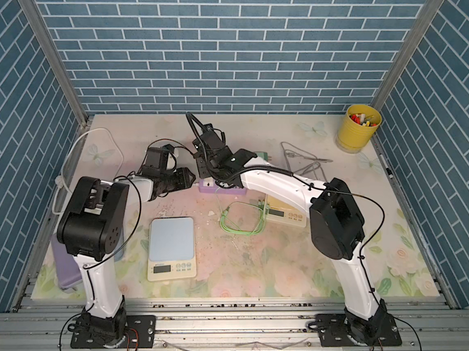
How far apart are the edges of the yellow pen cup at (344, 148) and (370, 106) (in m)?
0.170
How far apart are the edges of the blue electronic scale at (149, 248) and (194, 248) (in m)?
0.132
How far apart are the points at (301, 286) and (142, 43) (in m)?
0.897
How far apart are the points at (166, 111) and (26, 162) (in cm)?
53.4
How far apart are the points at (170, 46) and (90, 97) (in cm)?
40.8
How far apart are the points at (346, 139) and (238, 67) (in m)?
0.465
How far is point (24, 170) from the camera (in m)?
0.897
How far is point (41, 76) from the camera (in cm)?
99.7
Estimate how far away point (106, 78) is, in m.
1.127
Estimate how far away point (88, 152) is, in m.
1.128
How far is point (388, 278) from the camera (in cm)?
84.5
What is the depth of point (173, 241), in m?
0.876
